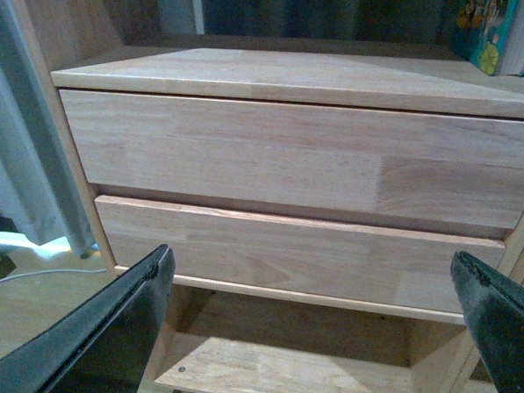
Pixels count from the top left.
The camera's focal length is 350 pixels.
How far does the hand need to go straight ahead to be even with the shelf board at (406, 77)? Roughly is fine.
About 13 inches.

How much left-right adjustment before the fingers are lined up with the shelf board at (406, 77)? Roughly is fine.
Right: 5 inches.

